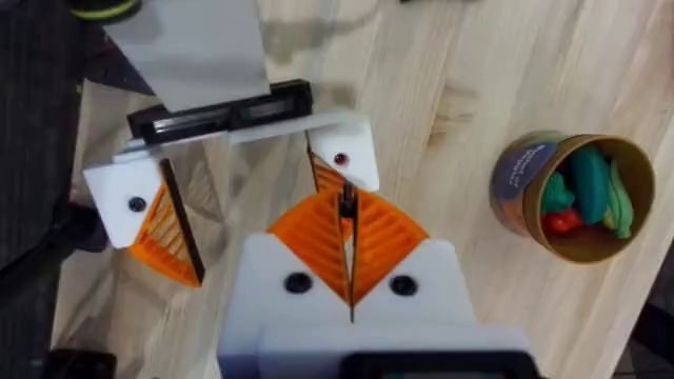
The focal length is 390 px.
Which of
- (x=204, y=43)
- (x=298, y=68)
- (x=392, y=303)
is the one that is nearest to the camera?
(x=392, y=303)

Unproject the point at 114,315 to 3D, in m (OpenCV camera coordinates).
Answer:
(-0.255, 0.148, 0.431)

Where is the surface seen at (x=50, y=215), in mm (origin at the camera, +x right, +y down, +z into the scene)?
(-911, 98, 1200)

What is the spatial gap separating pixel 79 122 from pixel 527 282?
56.6 centimetres

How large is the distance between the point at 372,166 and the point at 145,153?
14.0 cm

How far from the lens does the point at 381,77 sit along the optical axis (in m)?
0.42

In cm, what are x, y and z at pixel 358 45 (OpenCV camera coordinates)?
(1.8, -14.7, 41.0)

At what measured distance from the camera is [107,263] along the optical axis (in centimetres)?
41.6

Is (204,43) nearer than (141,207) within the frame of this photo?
Yes

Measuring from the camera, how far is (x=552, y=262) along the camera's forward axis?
523 mm

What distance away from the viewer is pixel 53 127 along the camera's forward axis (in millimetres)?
1149

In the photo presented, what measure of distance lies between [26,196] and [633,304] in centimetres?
153.2

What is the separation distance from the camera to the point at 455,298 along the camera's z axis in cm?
13.3

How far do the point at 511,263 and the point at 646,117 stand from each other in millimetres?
258

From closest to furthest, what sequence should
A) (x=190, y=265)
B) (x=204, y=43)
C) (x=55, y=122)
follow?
(x=204, y=43) → (x=190, y=265) → (x=55, y=122)

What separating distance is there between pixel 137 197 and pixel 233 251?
0.21m

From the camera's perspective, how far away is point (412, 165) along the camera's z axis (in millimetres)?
453

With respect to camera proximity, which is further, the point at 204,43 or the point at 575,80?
the point at 575,80

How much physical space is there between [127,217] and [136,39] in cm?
12.8

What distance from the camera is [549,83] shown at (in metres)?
0.46

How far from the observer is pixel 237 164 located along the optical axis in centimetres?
41.7

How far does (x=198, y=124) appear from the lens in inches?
8.73

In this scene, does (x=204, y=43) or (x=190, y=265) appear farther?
(x=190, y=265)
